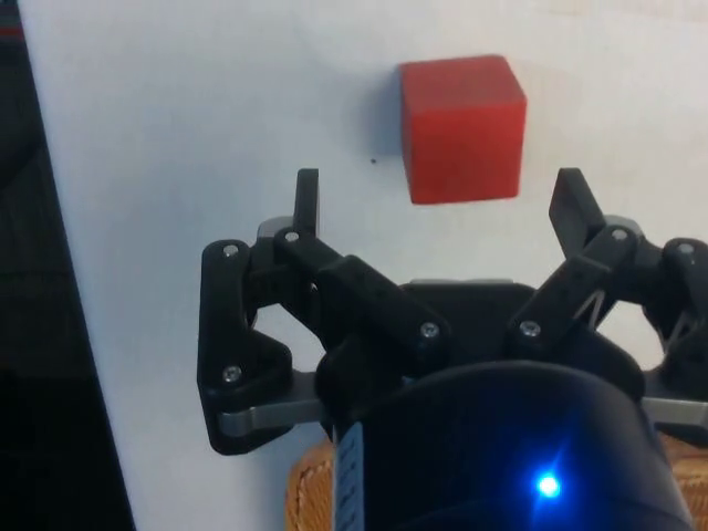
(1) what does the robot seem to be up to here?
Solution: reaching to grasp a red cube
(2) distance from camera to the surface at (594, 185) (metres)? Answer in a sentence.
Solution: The distance between the lens and the surface at (594, 185) is 0.357 m.
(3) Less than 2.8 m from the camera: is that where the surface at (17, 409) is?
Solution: Yep.
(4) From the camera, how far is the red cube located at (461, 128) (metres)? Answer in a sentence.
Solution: Along the camera's viewing axis, the red cube located at (461, 128) is 0.282 m out.
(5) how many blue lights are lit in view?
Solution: just one
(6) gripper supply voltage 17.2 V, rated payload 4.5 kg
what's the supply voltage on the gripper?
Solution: 17.2 V
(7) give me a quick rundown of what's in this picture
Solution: A black two-finger gripper with a glowing blue light is open near a red cube on a white surface, with something brown and stitched partly hidden underneath the gripper.
